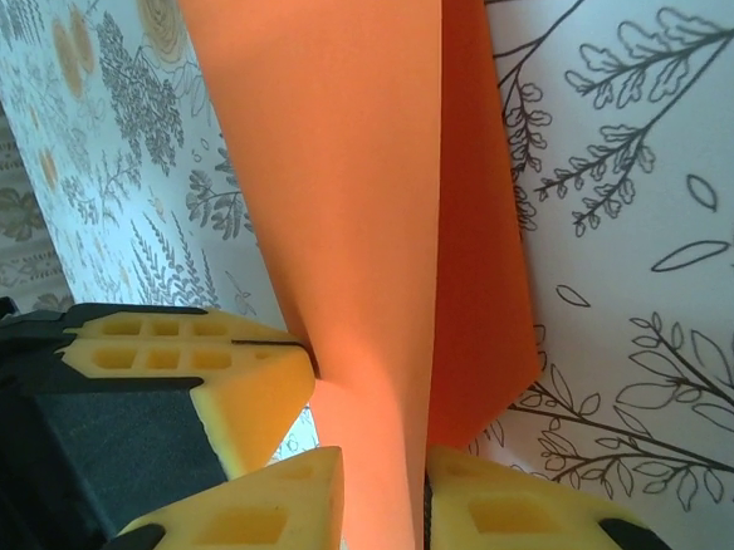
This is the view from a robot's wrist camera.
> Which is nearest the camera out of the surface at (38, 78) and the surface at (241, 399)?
The surface at (241, 399)
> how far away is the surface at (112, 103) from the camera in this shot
8.9 inches
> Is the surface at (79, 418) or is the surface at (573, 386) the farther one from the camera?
The surface at (79, 418)
